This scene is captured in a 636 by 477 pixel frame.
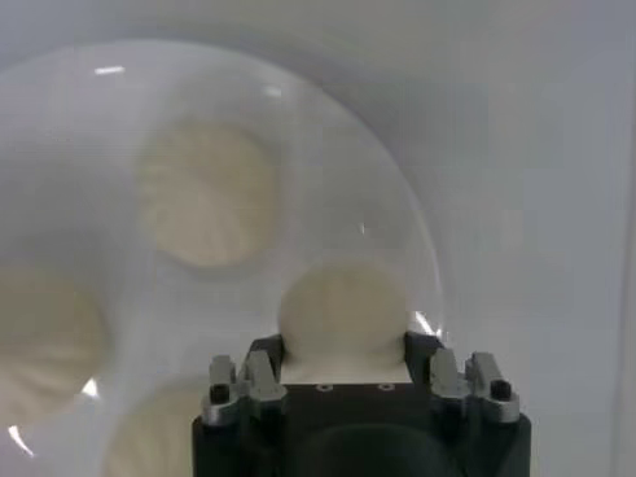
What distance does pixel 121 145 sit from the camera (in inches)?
9.29

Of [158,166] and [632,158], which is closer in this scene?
[158,166]

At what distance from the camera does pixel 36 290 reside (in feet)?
0.75

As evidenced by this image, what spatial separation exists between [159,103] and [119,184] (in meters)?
0.05

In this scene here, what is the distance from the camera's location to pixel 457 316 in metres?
0.30

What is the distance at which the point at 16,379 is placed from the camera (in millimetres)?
213

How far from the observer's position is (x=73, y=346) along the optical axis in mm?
227

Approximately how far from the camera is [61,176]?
0.751 ft

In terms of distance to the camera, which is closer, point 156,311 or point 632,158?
point 156,311

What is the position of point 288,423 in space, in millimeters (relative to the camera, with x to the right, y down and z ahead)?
(-10, 62, 142)

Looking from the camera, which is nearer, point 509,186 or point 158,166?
point 158,166

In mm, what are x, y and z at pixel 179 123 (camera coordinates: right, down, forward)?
(-78, -64, 241)

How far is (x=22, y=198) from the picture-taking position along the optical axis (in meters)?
0.22

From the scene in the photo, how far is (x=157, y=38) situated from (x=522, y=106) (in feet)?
0.84

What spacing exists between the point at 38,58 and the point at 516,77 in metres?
0.30

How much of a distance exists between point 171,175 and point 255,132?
54 mm

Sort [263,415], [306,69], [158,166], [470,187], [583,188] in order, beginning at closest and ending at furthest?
1. [263,415]
2. [158,166]
3. [306,69]
4. [470,187]
5. [583,188]

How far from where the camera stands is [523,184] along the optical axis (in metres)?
0.32

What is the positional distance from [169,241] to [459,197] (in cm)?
19.8

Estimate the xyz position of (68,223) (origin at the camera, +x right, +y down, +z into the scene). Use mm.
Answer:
(-135, -8, 232)

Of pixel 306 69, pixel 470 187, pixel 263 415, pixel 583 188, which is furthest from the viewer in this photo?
pixel 583 188

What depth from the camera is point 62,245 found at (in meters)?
0.23

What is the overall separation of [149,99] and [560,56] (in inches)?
11.90
